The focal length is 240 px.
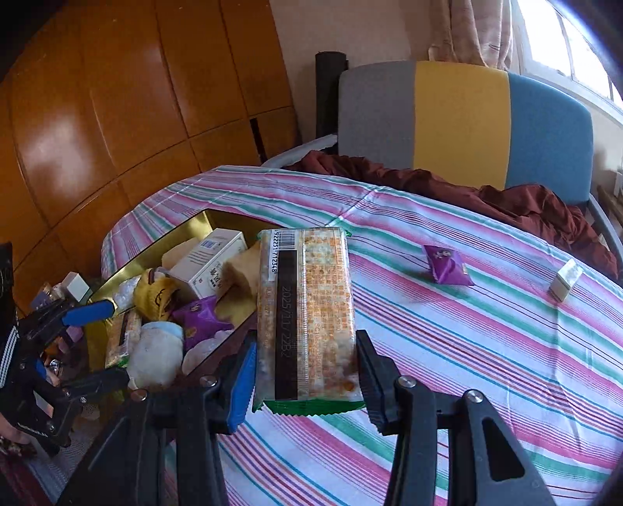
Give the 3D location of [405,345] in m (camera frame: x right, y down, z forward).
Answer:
(0.091, 0.068, 0.198)

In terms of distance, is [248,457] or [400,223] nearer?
[248,457]

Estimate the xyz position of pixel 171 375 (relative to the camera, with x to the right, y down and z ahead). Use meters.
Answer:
(-0.124, 0.095, 0.181)

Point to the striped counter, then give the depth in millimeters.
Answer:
(487,350), 171 millimeters

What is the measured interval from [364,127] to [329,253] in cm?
99.9

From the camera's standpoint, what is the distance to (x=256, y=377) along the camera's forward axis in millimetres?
101

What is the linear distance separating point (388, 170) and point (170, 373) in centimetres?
53.0

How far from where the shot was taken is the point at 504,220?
30.6 cm

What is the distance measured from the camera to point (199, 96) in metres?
0.86

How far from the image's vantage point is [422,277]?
0.25m

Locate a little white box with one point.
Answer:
(565,280)

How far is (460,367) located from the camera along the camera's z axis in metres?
0.17

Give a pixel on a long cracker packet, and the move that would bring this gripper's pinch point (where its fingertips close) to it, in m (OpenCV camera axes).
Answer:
(306, 311), offset (-0.001, -0.017, -0.016)

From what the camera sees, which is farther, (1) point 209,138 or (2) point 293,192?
(1) point 209,138

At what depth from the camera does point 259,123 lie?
1.19 metres

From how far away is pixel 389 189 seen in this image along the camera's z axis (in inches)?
16.48

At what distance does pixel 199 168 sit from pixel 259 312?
118.8 cm

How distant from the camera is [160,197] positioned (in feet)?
2.58

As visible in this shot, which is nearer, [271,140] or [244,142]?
[244,142]

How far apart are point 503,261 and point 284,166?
2.589 ft
